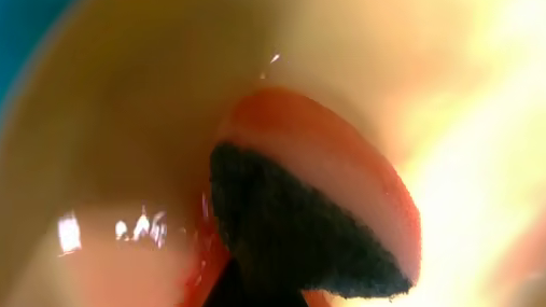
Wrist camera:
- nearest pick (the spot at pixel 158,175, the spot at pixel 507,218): the spot at pixel 158,175
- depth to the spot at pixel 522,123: 10.3 cm
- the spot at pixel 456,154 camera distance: 10.1 cm
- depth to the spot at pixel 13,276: 8.8 cm
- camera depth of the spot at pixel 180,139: 8.4 cm
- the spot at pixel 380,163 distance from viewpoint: 9.4 cm
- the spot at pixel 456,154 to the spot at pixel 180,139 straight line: 7.6 cm
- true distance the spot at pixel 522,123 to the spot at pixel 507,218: 3.4 cm
